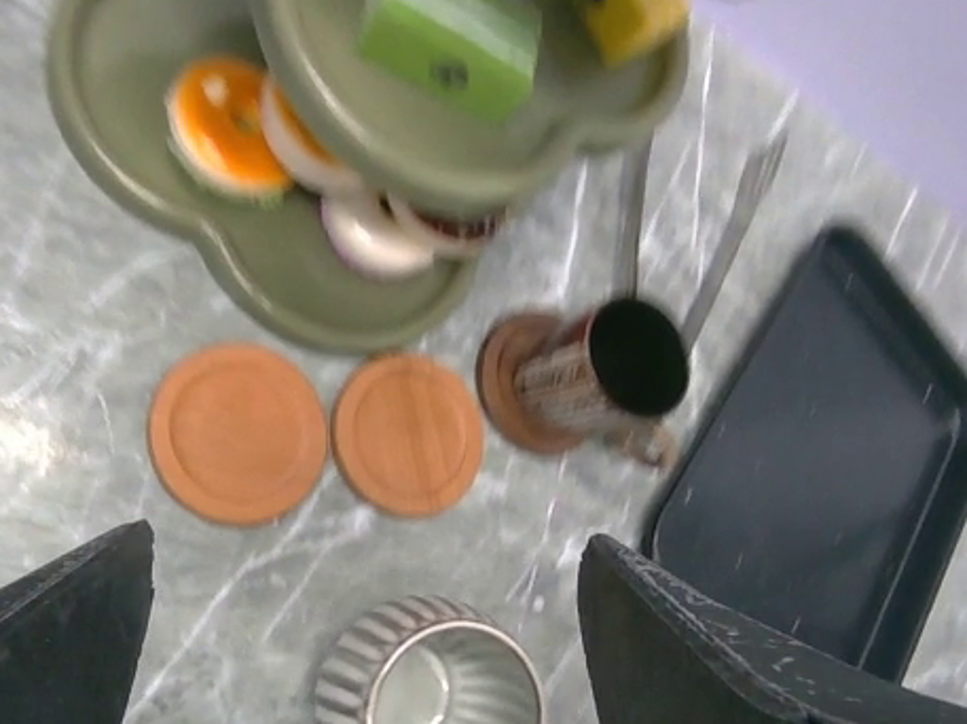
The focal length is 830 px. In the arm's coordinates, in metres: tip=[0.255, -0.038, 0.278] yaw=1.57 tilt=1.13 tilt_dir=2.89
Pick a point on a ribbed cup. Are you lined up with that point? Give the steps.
Ribbed cup: at (430, 708)
Spot straight below the gripper: (120, 575)
Error right in the picture ≈ 0.162 m
Error up in the picture ≈ -0.065 m
Picture right, in the arm's axes = (cos(yaw), sin(yaw)) = (cos(1.57), sin(1.57)) = (0.001, 1.000)
Picture up, in the arm's axes = (-sin(yaw), cos(yaw)) = (-1.000, 0.001)
Move = error right × picture right + error up × picture up = 0.162 × (0.001, 1.000) + (-0.065) × (-1.000, 0.001) = (0.065, 0.162) m
New position = tip + move = (0.255, -0.038) + (0.065, 0.162) = (0.320, 0.124) m
Distance to move = √(0.065² + 0.162²) = 0.175 m
Lined up (within 0.02 m)? 0.175 ≥ 0.02, so no
